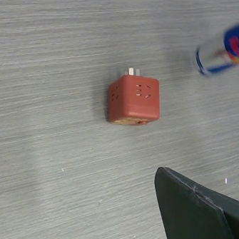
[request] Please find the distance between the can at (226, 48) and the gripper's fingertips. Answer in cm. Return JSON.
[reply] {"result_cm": 33.3}
